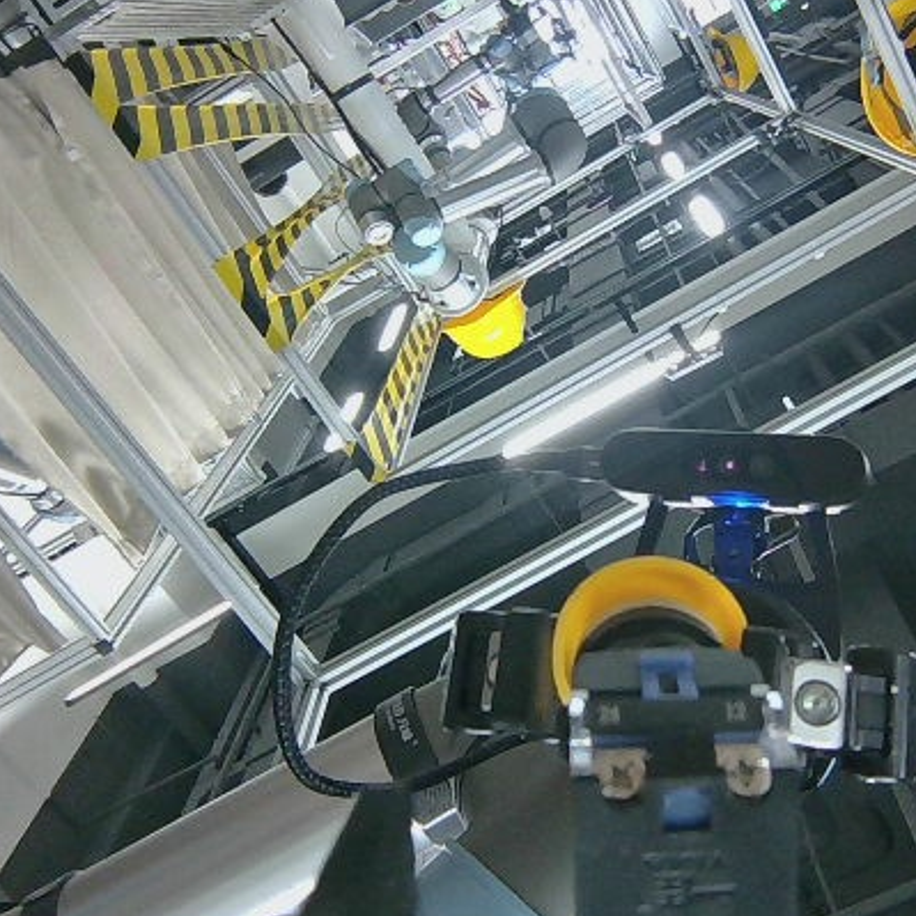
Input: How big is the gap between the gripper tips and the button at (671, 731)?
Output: around 66 mm
